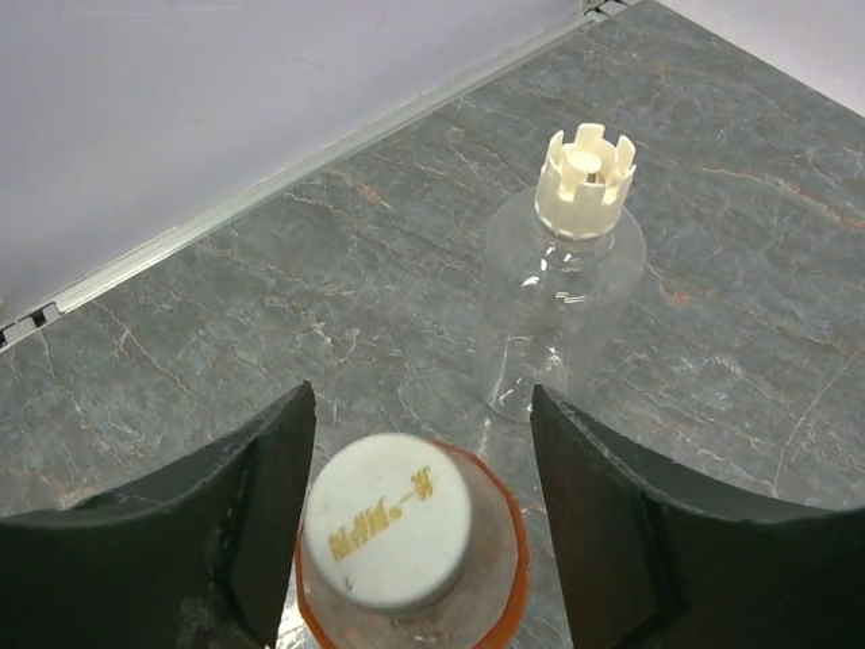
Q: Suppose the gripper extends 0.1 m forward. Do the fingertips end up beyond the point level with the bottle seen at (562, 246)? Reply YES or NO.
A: YES
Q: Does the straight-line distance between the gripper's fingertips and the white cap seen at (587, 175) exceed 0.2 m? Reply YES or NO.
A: NO
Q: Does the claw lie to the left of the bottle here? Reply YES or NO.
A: YES
